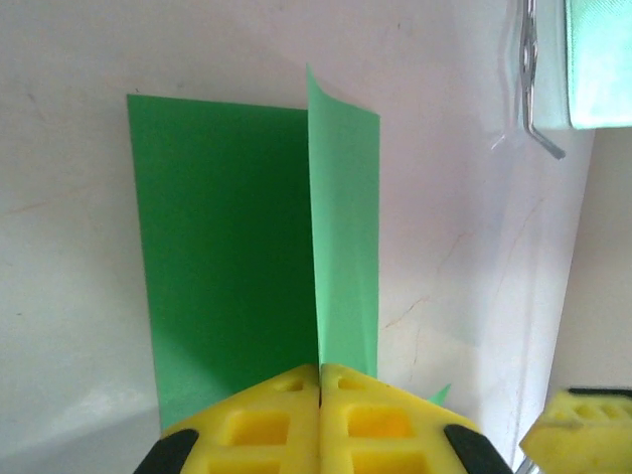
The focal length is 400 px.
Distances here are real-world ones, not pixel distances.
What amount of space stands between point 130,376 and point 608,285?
67.4cm

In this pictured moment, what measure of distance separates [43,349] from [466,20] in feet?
0.735

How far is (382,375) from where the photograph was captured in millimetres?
192

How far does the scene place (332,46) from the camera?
5.19 inches

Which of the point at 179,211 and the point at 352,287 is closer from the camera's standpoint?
the point at 179,211

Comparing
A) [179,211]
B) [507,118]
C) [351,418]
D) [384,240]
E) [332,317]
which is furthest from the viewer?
[507,118]

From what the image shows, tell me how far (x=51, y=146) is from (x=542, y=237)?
42.5 centimetres

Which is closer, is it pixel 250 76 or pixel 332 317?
pixel 250 76

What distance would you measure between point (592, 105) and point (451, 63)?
0.913 feet

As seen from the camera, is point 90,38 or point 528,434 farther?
point 528,434

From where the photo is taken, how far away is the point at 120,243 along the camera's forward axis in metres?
0.090

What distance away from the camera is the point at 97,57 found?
81 mm

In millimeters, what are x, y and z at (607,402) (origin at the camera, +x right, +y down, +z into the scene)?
(131, 74, 177)

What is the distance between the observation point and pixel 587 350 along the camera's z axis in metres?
0.587

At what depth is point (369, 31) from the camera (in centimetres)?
14.5

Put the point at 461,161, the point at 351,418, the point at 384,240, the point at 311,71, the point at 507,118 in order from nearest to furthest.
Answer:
the point at 351,418, the point at 311,71, the point at 384,240, the point at 461,161, the point at 507,118

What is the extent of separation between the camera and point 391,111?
163 mm

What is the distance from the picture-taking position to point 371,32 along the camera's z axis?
0.146 meters

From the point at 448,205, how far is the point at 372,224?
73mm

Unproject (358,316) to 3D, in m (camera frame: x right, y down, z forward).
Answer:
(0.018, 0.033, 0.166)

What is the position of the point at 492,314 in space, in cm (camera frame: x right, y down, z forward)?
(13.8, 6.1, 30.9)

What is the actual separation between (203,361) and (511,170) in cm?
26.5

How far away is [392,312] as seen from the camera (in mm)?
190
